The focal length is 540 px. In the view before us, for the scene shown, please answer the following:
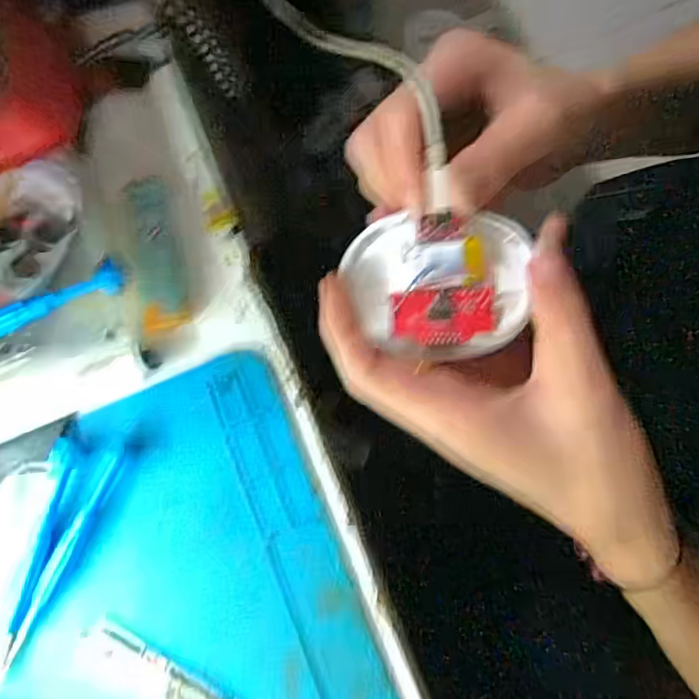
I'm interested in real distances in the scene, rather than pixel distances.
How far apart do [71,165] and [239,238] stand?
9.0cm

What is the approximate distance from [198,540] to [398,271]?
0.163 meters

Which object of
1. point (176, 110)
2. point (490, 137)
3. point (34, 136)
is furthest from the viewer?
point (176, 110)

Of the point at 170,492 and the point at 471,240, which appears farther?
the point at 170,492

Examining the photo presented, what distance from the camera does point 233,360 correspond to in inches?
10.88

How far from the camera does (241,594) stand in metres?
0.268

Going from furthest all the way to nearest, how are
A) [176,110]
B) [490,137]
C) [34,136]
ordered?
[176,110] → [34,136] → [490,137]

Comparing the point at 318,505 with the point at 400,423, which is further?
the point at 318,505

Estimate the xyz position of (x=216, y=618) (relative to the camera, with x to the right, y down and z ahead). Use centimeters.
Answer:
(-6.3, 12.9, 26.8)

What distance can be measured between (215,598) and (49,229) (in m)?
0.194

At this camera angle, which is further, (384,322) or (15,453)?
(15,453)

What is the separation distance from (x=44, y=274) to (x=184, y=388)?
3.34 inches

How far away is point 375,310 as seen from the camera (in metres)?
0.235

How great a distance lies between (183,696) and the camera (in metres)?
0.264

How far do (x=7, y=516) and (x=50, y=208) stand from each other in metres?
0.153

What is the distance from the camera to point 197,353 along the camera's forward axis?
0.907 ft

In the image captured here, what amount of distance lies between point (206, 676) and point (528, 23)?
1163mm

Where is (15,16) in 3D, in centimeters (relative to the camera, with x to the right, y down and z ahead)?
(-16.3, -16.4, 25.9)

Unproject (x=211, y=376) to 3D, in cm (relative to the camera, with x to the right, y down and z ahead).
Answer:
(-6.9, 1.3, 27.6)

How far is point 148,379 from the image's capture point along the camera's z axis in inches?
10.74

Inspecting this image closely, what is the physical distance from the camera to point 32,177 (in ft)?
0.866

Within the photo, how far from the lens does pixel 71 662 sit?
0.872 ft

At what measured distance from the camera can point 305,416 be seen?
27.2 cm
